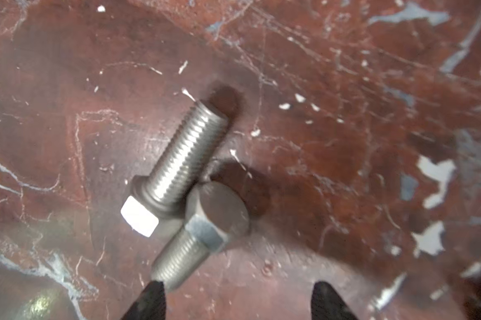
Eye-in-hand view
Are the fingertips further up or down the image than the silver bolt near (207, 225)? Down
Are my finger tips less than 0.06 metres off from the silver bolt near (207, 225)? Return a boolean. True
